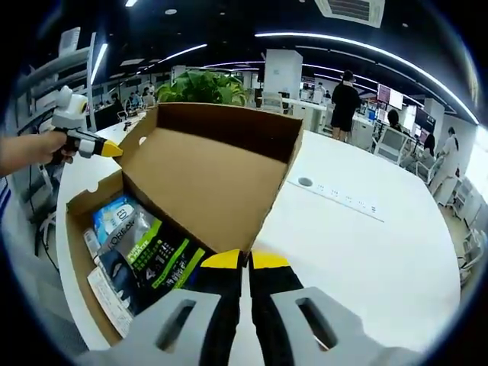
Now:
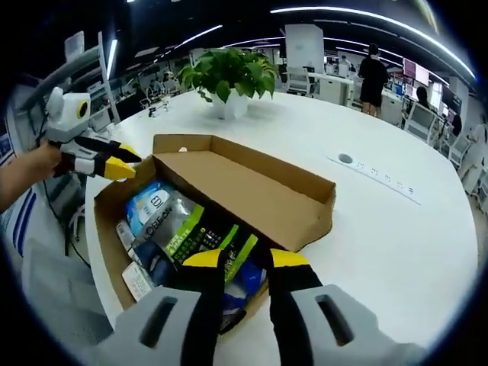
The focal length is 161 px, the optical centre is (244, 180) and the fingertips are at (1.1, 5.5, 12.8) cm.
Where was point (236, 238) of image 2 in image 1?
[186, 250]
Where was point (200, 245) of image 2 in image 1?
[156, 255]
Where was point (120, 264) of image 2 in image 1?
[85, 268]
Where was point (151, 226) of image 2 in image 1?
[115, 237]
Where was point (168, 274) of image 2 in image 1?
[128, 280]
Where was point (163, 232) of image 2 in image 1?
[126, 243]
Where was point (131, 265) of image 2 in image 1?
[95, 270]
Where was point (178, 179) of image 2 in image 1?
[141, 194]
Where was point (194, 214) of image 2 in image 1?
[153, 227]
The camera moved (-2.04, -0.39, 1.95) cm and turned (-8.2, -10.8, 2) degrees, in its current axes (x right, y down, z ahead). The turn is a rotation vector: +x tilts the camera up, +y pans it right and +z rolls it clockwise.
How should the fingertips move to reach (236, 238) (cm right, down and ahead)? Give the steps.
Match in image 1: (186, 250)
Lens distortion: too large to triangulate
Depth by eye ≈ 15.2 cm
Right of the camera ≈ -0.8 cm
Down from the camera ≈ 5.8 cm
From the fingertips = (right, down, depth) - fingertips = (-0.8, 5.8, 15.2) - (1.1, 5.5, 12.8) = (-1.9, 0.3, 2.4) cm
Between the fingers? no
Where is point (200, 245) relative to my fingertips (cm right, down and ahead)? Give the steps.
Match in image 1: (156, 255)
Lens distortion: too large to triangulate
Depth by eye ≈ 16.0 cm
Right of the camera ≈ -4.7 cm
Down from the camera ≈ 7.1 cm
From the fingertips = (right, down, depth) - fingertips = (-4.7, 7.1, 16.0) - (1.1, 5.5, 12.8) = (-5.8, 1.6, 3.2) cm
Between the fingers? no
